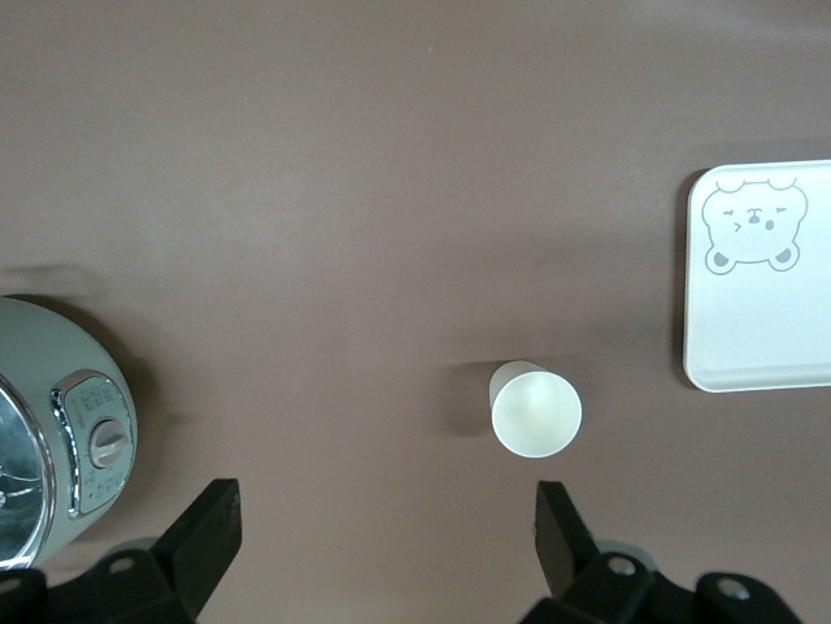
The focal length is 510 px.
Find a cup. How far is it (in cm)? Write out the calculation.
Pixel: (535, 406)
Edges: (535, 365), (535, 456)
Size in pixels = 456 − 365 = 91 px
Physical size ≈ 7.9 cm
Distance from the camera = focal length × physical size ÷ size in pixels = 510 × 7.9 ÷ 91 = 44.3 cm
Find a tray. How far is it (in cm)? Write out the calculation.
Pixel: (757, 324)
Edges: (757, 164), (757, 389)
Size in pixels = 389 − 164 = 225 px
Physical size ≈ 22.2 cm
Distance from the camera = focal length × physical size ÷ size in pixels = 510 × 22.2 ÷ 225 = 50.3 cm
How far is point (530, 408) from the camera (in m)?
0.442
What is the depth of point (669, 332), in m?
0.503
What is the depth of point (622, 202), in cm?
48.3
